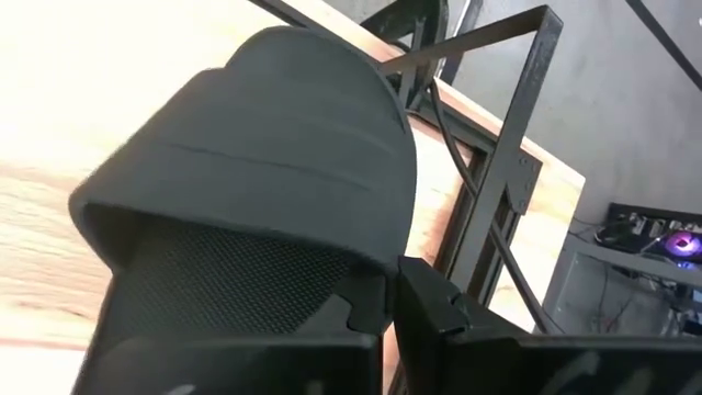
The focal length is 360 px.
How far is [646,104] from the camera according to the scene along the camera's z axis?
2052 millimetres

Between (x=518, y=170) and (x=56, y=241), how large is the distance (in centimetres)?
38.7

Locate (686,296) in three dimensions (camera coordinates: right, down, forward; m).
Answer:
(1.969, 0.568, 2.076)

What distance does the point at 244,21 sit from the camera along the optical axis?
220 mm

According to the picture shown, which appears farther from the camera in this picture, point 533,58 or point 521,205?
point 521,205

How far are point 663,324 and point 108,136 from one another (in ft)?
9.057

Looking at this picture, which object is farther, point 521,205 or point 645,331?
point 645,331

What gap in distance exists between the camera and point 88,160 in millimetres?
191

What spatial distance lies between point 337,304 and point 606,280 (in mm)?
2060

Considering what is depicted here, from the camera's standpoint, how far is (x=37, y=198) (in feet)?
0.615

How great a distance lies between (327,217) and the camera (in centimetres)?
9.3

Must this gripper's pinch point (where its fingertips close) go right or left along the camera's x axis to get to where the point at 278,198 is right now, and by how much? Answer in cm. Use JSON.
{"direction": "left", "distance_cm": 3.0}

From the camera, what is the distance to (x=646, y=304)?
1.909 m

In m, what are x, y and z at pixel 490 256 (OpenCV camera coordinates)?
(0.146, 0.059, 0.374)

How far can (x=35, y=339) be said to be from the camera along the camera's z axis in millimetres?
222

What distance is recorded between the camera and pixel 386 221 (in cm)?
10.3

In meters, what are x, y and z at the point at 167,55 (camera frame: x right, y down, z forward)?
(-0.108, -0.085, 0.207)

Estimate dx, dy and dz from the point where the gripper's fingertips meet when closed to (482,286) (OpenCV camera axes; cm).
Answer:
(12.6, 7.2, 26.1)

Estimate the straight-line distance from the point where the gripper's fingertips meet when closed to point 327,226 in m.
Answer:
0.027

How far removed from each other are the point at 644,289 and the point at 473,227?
92.53 inches

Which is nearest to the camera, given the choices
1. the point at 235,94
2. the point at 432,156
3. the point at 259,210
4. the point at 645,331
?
the point at 259,210

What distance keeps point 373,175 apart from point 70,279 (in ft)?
0.748

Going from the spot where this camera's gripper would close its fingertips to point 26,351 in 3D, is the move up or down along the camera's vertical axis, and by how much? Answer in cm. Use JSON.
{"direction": "down", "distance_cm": 7.6}

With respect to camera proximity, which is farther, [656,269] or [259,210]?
[656,269]

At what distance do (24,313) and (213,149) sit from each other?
0.718ft

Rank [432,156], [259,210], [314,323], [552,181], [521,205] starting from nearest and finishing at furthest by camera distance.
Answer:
[314,323] < [259,210] < [432,156] < [521,205] < [552,181]

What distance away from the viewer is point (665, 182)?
2.267 meters
